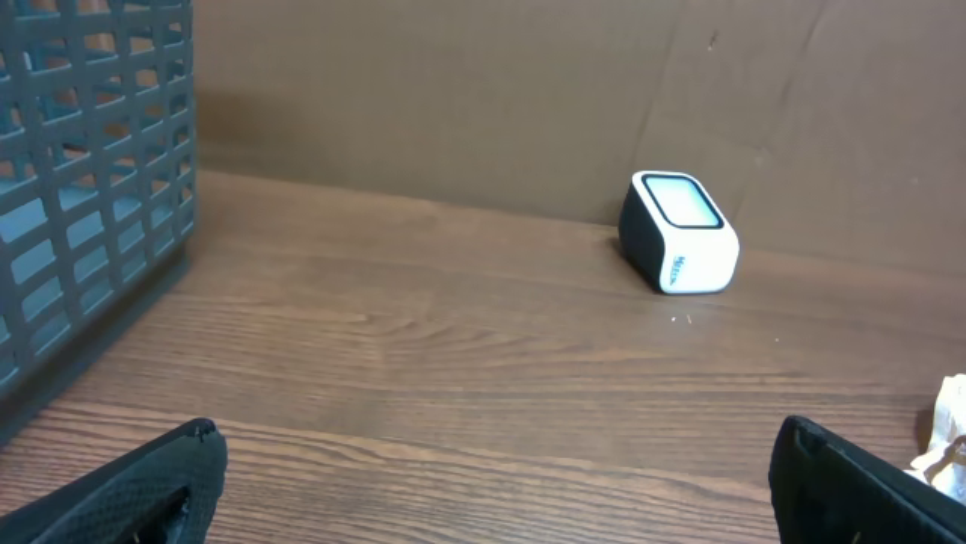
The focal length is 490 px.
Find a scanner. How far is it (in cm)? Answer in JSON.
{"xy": [681, 253], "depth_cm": 47.6}
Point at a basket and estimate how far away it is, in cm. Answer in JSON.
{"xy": [83, 182], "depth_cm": 27.8}
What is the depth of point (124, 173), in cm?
30.6
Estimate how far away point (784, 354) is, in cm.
43.2
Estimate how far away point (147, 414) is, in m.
0.287
